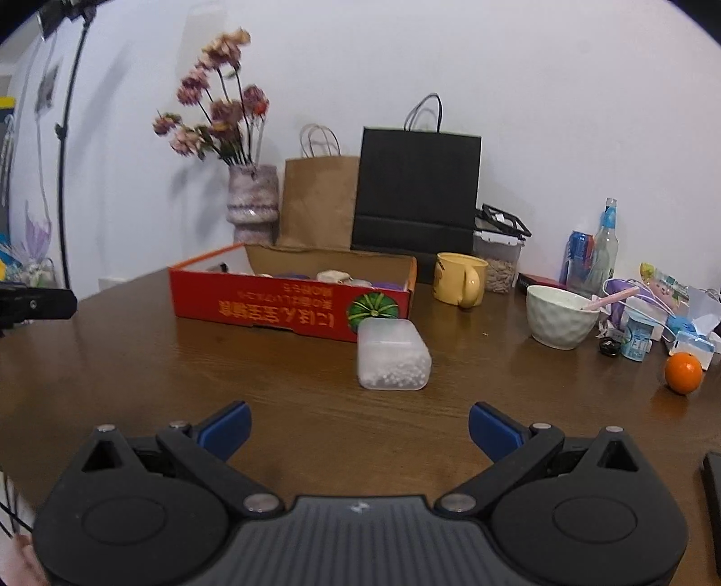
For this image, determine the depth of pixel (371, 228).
Roughly 691 millimetres from the viewpoint.
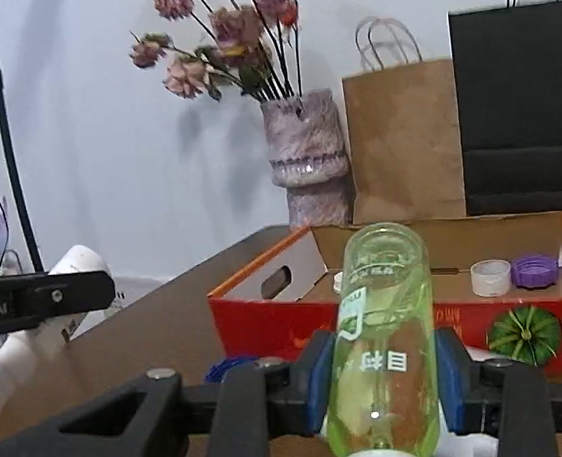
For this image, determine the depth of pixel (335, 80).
Roughly 866 millimetres from the viewpoint.
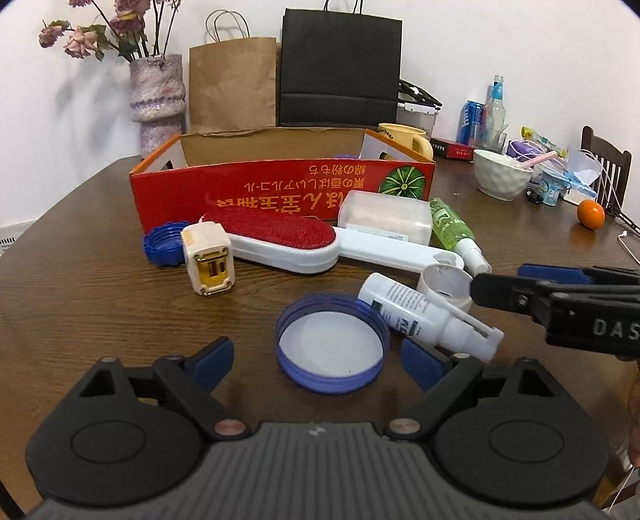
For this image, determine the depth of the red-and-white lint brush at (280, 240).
Roughly 230 millimetres from the viewpoint.
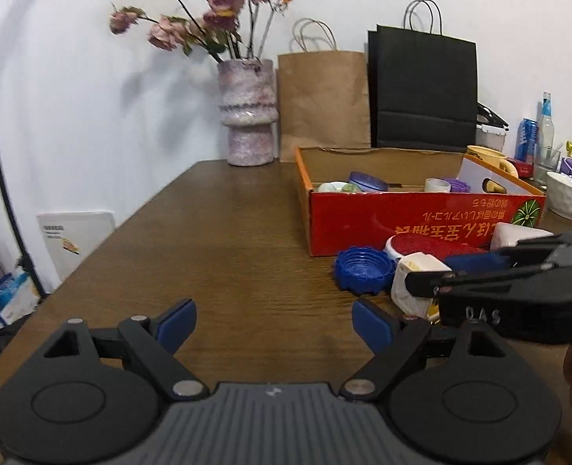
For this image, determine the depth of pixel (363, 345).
Roughly 195 millimetres from the viewpoint.
